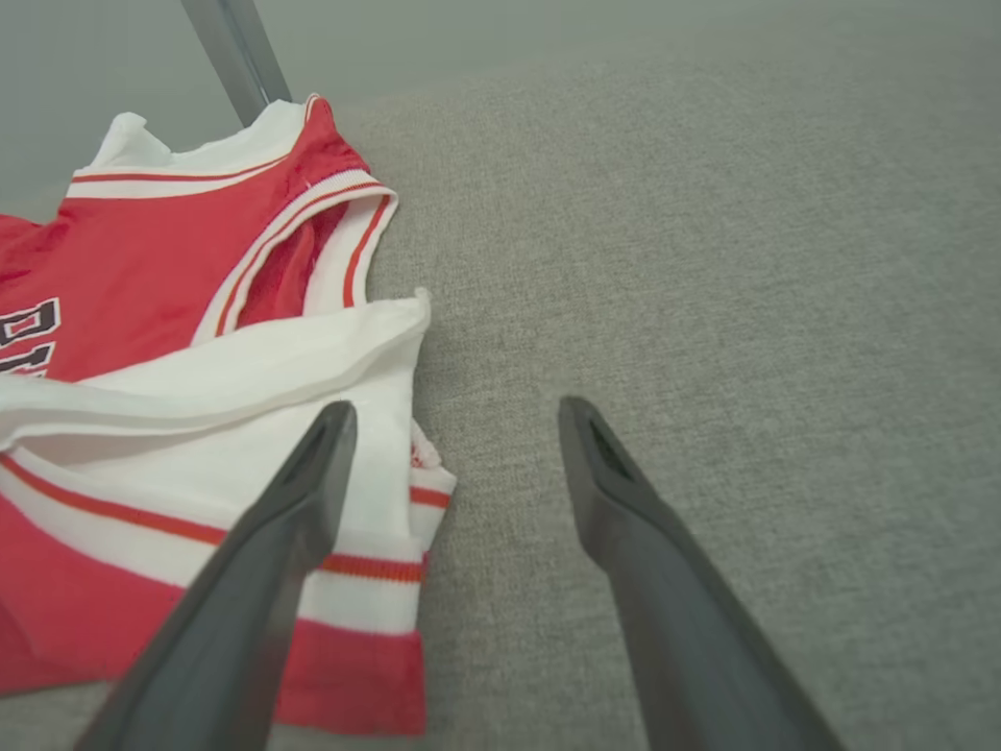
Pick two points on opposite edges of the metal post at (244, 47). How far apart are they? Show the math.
Real size ≈ 7.3 cm
Edge pixels: (212, 64), (267, 36)
Apparent size = √((267 - 212)² + (64 - 36)²) = 62 px
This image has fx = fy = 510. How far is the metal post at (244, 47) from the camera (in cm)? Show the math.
Distance = focal length × real size / apparent size = 510 × 7.3 / 62 = 60.0 cm
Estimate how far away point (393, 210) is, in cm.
21.3
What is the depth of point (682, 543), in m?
0.07
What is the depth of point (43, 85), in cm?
59.7
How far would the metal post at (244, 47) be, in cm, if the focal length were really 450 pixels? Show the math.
Distance = focal length × real size / apparent size = 450 × 7.3 / 62 = 53.0 cm
